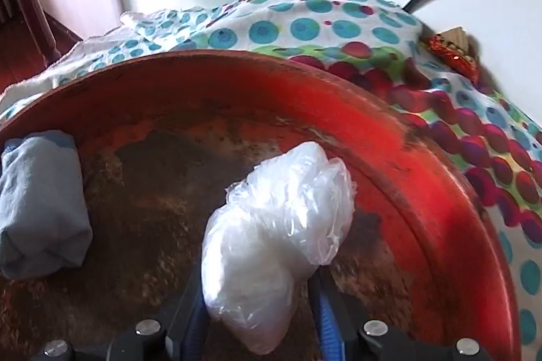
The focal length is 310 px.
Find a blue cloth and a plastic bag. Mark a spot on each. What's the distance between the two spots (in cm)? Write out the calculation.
Blue cloth: at (38, 210), depth ≈ 11.8 cm
Plastic bag: at (281, 230), depth ≈ 10.2 cm
Difference across the image ≈ 10.9 cm
Depth difference = 11.8 − 10.2 = 1.6 cm
Total distance = √(difference across the image² + depth difference²) = √(10.9² + 1.6²) = 11.0 cm
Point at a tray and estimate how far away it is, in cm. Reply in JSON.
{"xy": [419, 158], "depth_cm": 15.5}
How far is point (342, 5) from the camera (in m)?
0.250
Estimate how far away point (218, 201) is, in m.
0.172
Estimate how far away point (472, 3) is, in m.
0.217
